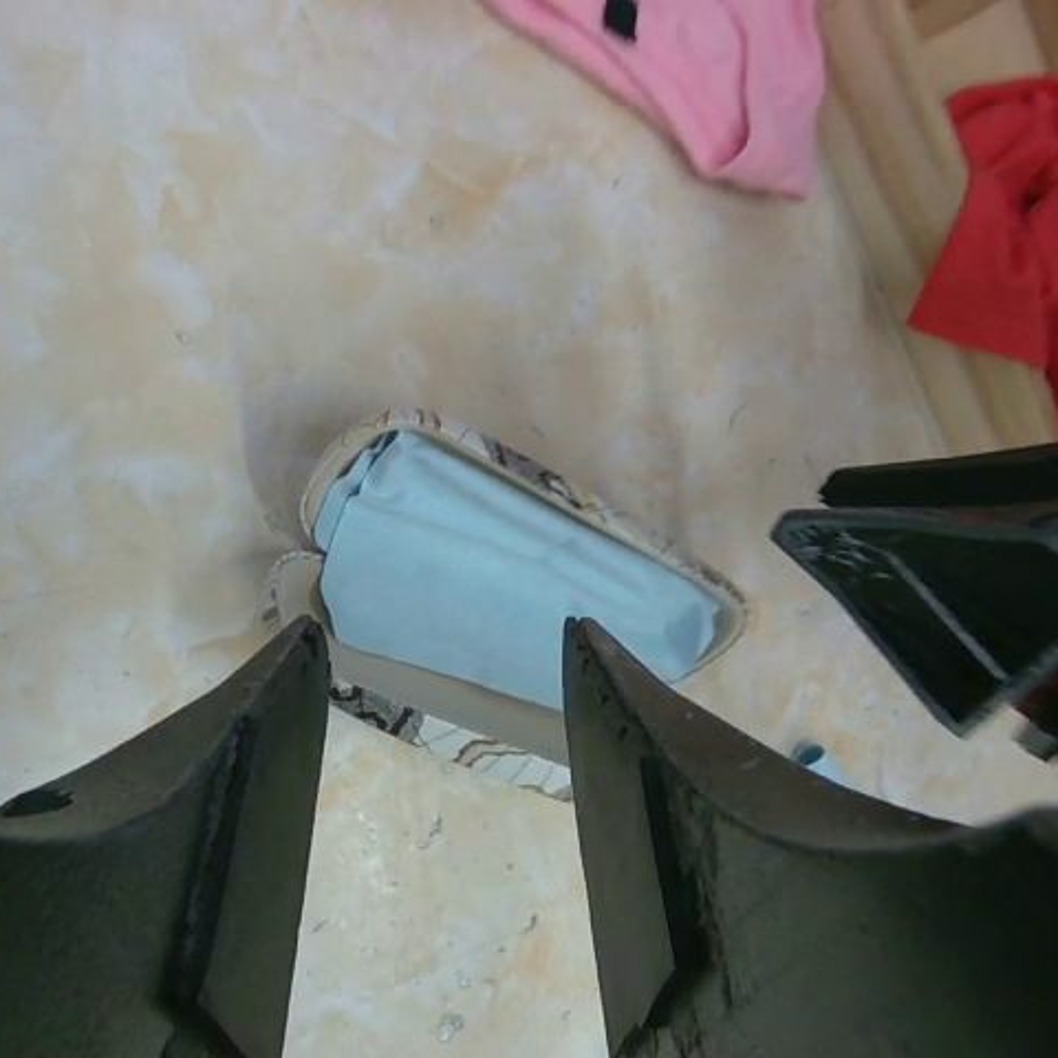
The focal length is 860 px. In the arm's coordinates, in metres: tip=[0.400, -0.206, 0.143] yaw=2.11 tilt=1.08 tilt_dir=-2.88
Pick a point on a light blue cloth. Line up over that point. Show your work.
Light blue cloth: at (457, 574)
Where the gripper would land: (257, 646)
Gap right in the picture ≈ 0.063 m
Gap up in the picture ≈ 0.024 m
Picture right, in the arm's axes = (cos(yaw), sin(yaw)) = (cos(2.11), sin(2.11)) = (-0.513, 0.858)
Picture up, in the arm's axes = (-sin(yaw), cos(yaw)) = (-0.858, -0.513)
Move = gap right × picture right + gap up × picture up = 0.063 × (-0.513, 0.858) + 0.024 × (-0.858, -0.513) = (-0.053, 0.042) m
New position = tip + move = (0.400, -0.206) + (-0.053, 0.042) = (0.347, -0.164) m
Length of the move = √((-0.053)² + 0.042²) = 0.068 m
Already lined up (within 0.02 m)? 0.068 ≥ 0.02, so no
